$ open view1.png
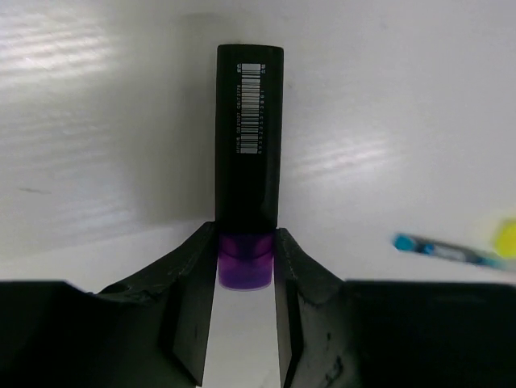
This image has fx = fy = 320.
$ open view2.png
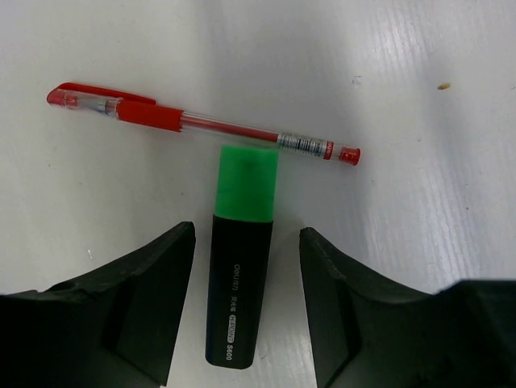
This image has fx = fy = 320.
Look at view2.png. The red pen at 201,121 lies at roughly 15 centimeters from the camera.
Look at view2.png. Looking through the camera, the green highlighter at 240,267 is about 14 centimeters away.
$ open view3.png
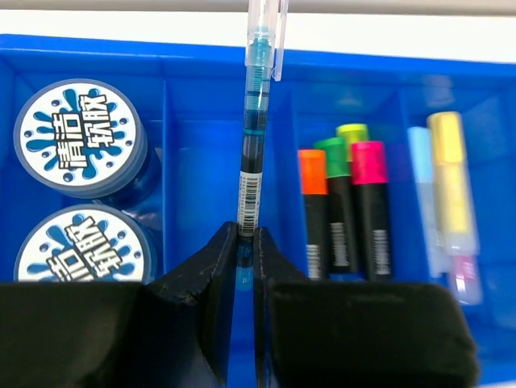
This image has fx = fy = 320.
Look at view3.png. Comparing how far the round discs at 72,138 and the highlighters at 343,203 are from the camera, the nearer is the round discs.
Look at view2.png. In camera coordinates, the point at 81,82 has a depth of 15 centimeters.
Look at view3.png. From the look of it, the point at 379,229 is 23 centimeters from the camera.
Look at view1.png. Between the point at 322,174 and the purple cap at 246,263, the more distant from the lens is the point at 322,174.
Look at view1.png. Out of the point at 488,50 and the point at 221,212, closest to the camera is the point at 221,212.
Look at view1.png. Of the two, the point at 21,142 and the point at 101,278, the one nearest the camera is the point at 21,142.
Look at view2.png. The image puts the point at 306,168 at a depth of 15 centimeters.
